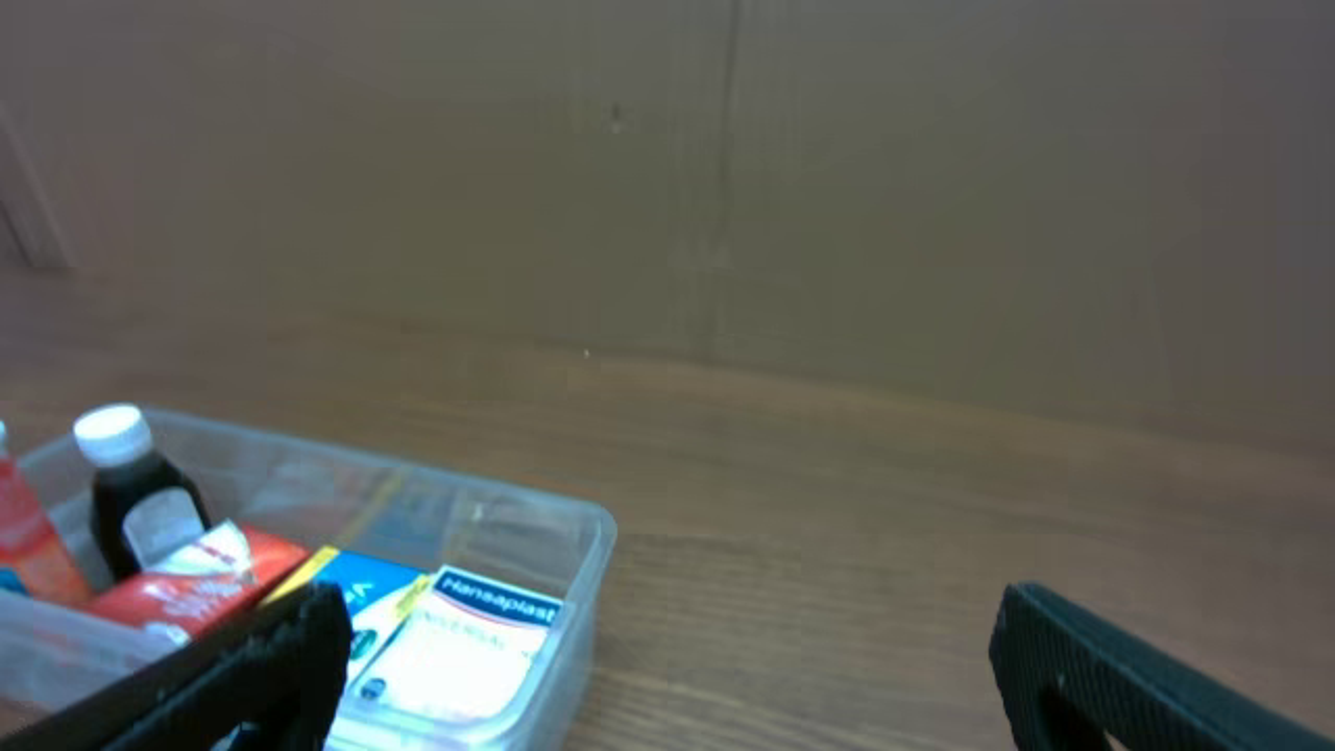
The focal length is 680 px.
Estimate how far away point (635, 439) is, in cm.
56.9
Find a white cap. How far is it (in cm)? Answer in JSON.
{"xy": [113, 437], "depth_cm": 35.6}
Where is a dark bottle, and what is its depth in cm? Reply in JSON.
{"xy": [151, 518], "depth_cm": 37.7}
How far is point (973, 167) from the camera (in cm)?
55.2
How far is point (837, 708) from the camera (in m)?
0.353
